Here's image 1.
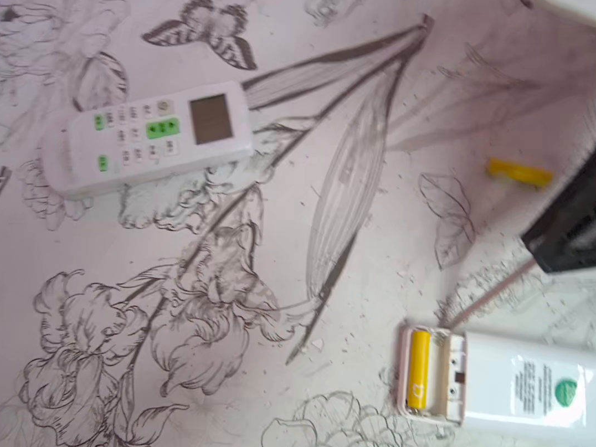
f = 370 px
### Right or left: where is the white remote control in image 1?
left

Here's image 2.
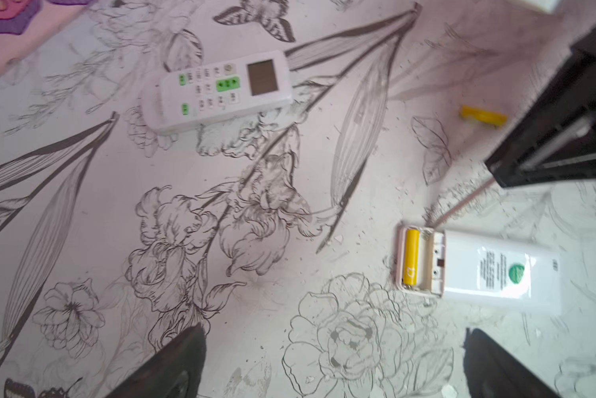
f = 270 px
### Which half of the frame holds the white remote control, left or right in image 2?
left

